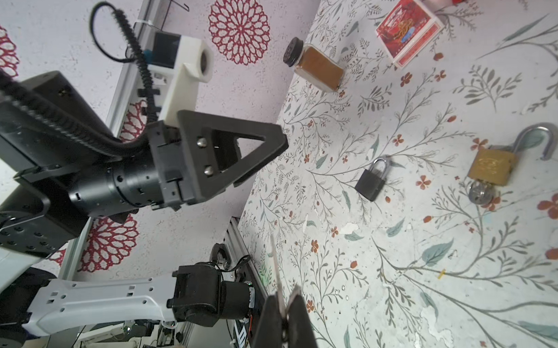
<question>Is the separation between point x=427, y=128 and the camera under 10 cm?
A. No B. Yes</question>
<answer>A</answer>
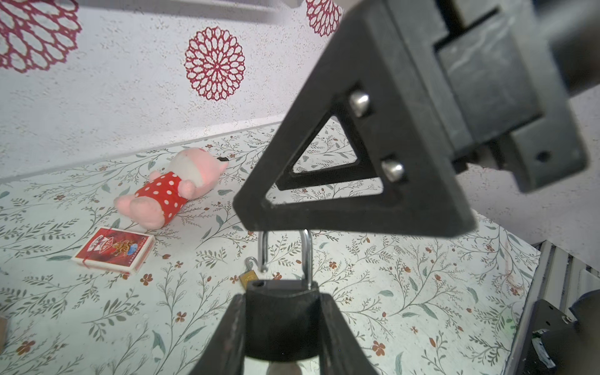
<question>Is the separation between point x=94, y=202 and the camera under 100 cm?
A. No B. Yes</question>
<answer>B</answer>
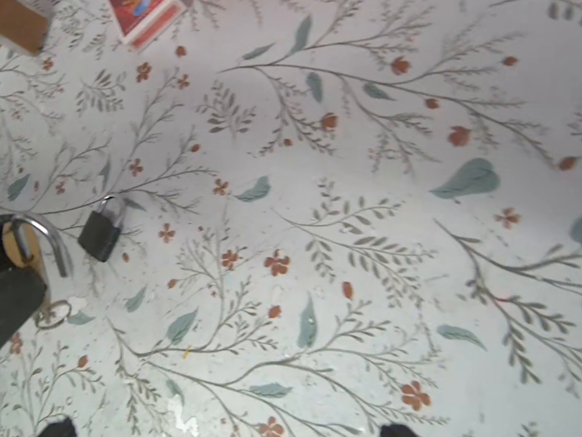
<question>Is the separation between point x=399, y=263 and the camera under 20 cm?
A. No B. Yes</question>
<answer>A</answer>
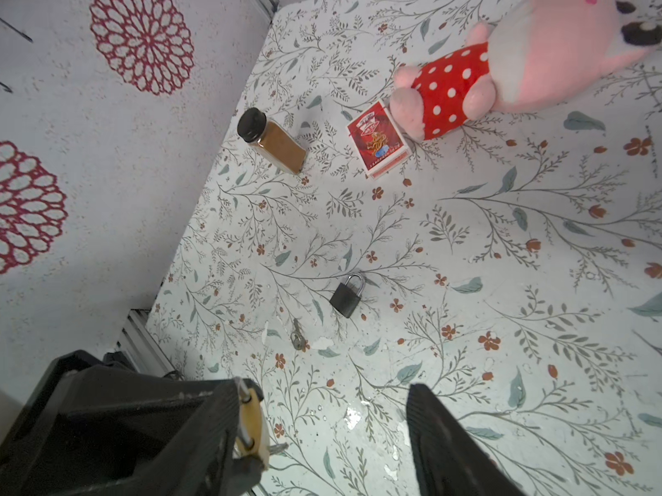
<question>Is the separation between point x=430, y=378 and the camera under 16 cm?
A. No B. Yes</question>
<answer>A</answer>
